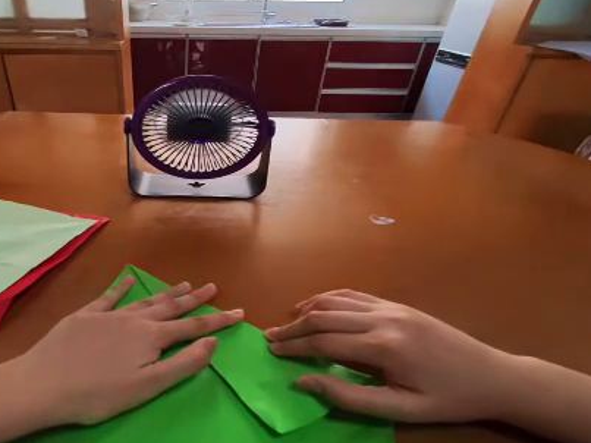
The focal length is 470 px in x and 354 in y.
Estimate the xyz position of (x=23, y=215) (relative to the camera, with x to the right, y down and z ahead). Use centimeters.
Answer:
(-28.5, -0.9, 44.0)

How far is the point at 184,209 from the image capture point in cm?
50.3

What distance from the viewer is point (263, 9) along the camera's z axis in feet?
10.30

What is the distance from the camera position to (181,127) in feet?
1.64

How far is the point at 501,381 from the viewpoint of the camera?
0.938ft

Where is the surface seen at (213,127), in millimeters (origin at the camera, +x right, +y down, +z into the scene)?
(-93, -141, 513)

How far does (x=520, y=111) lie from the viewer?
2020mm

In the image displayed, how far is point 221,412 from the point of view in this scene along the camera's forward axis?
0.895ft

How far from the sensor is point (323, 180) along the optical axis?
0.65m

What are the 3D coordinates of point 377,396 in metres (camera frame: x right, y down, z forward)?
(0.040, 0.123, 0.272)

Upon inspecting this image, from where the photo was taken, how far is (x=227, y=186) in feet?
1.84

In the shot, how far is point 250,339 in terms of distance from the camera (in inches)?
13.20
